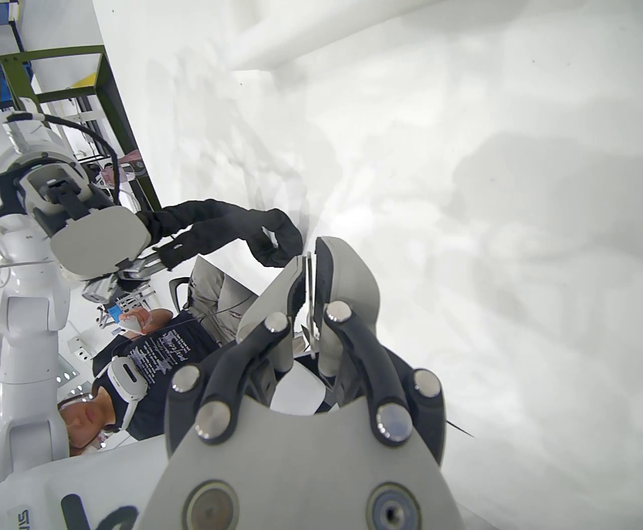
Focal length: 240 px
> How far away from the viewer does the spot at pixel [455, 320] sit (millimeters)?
229 mm.
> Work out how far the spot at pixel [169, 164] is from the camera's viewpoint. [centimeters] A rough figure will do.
49 cm.
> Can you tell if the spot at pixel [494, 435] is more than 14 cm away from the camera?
Yes.
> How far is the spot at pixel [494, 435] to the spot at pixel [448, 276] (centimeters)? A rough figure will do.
22 cm.
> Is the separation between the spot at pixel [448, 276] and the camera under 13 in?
Yes.
